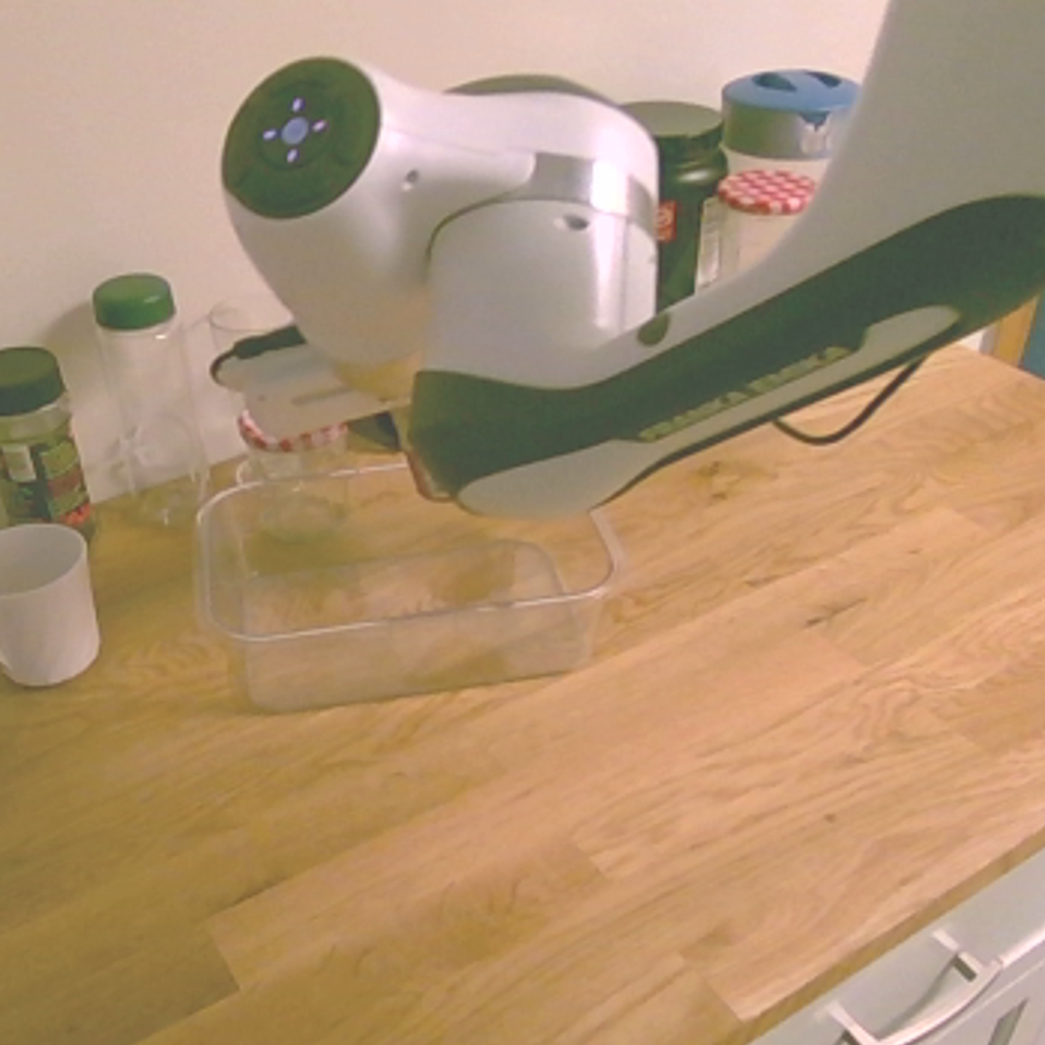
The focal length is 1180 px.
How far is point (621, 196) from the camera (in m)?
0.47
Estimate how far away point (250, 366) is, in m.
0.63
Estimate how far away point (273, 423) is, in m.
0.68
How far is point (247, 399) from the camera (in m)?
0.64
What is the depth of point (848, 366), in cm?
38.4
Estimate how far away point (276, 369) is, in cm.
63.0
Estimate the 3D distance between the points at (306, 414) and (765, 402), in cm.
32.4
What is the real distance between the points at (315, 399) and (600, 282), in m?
0.24
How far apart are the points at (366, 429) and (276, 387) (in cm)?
11.0
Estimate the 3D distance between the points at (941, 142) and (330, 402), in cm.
38.9
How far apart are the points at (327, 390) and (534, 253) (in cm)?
21.8
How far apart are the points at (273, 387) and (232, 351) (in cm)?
3.0
